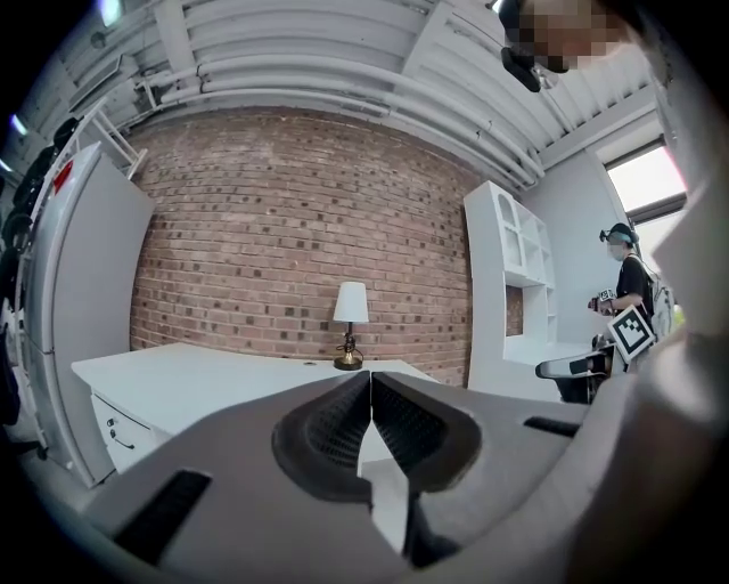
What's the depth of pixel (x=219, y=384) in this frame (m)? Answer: 0.376 m
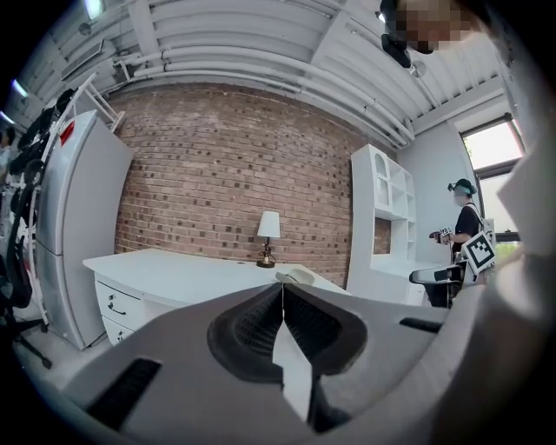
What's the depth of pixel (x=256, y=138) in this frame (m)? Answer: 1.029 m
